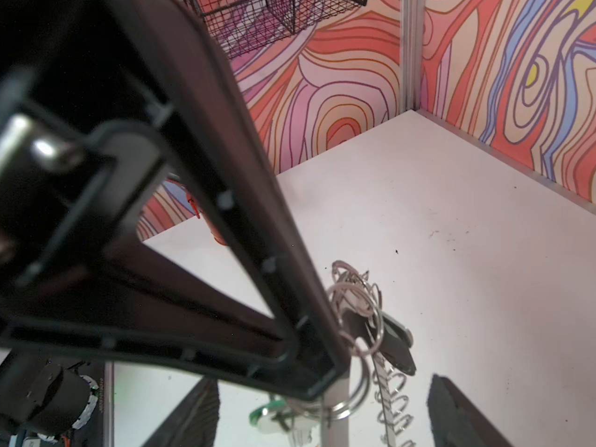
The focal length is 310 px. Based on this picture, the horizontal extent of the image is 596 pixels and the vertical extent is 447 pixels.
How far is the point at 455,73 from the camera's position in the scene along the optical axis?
62.4 cm

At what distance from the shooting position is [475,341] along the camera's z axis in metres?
0.368

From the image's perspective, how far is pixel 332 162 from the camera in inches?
26.20

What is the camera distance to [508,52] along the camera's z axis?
50.5cm

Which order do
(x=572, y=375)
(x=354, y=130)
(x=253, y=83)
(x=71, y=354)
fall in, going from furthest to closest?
(x=354, y=130) → (x=253, y=83) → (x=572, y=375) → (x=71, y=354)

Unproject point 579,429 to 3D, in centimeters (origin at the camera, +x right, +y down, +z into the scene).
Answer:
(27.9, 18.9, 29.2)

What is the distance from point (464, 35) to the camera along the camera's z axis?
1.869ft

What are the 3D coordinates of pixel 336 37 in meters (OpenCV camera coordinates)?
(0.080, -0.353, 0.623)

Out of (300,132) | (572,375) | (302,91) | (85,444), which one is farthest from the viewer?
(300,132)

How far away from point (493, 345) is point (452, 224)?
0.188 m

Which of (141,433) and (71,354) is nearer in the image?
(71,354)

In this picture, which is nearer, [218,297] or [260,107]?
[218,297]

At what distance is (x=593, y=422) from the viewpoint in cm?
29.3

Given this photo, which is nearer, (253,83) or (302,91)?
(253,83)

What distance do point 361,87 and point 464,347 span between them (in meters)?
0.551

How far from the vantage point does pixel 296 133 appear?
27.64 inches

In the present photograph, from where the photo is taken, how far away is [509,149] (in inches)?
22.55

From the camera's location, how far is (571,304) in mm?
367

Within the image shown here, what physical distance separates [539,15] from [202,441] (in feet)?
2.062

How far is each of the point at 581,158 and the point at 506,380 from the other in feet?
1.185

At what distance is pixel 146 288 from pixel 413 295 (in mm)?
409

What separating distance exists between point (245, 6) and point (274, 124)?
8.18 inches

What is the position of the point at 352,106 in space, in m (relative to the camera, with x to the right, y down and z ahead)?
(0.129, -0.258, 0.723)
